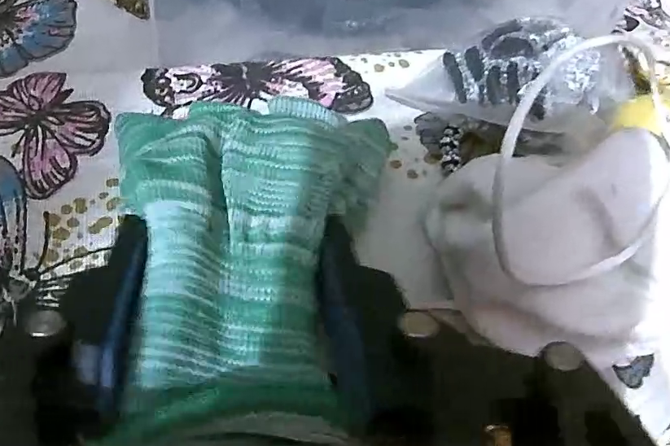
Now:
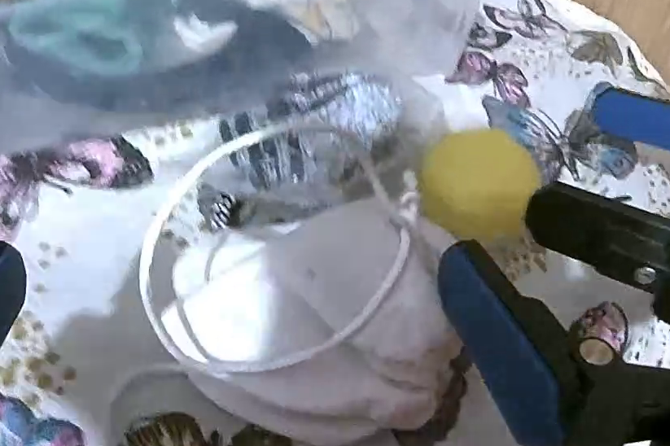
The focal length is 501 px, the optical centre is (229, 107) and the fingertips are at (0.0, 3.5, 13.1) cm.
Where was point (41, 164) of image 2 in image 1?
[254, 79]
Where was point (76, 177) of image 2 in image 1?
[294, 96]
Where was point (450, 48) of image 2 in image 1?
[605, 22]
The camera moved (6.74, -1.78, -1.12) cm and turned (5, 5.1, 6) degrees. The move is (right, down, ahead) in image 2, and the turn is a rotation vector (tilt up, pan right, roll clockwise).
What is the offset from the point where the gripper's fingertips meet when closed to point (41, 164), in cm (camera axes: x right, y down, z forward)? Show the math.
Match in image 1: (254, 79)
Lens distortion: small
Without the rotation = (254, 79) rotated by (-5, -5.1, -6) degrees = (209, 123)
Parallax in x = 209 - 41 = 168 px
Pixels from centre = 209 - 229 = -20 px
Depth = (focal length * move right - pixels from centre * move ahead) / parallax = (501 * 6.74 - (-20) * (-1.12)) / 168 = (3376.74 - 22.4) / 168 = 3354.34 / 168 = 20.0 cm
Right of the camera: about -7.9 cm
Down from the camera: about 2.4 cm
Offset = (right, down, depth) - fingertips = (-7.9, 2.4, 20.0) - (0.0, 3.5, 13.1) = (-7.9, -1.1, 6.9) cm
If I closed now, would that point be between the fingertips? no
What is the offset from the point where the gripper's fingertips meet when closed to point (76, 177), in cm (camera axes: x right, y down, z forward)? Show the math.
Match in image 1: (294, 96)
Lens distortion: small
Without the rotation = (294, 96) rotated by (-5, -5.1, -6) degrees = (250, 135)
Parallax in x = 250 - 76 = 174 px
Pixels from centre = 250 - 229 = 21 px
Depth = (focal length * move right - pixels from centre * move ahead) / parallax = (501 * 6.74 - 21 * (-1.12)) / 174 = (3376.74 - (-23.52)) / 174 = 3400.26 / 174 = 19.5 cm
Right of the camera: about -6.2 cm
Down from the camera: about 2.8 cm
Offset = (right, down, depth) - fingertips = (-6.2, 2.8, 19.5) - (0.0, 3.5, 13.1) = (-6.2, -0.7, 6.4) cm
If I closed now, would that point be between the fingertips? no
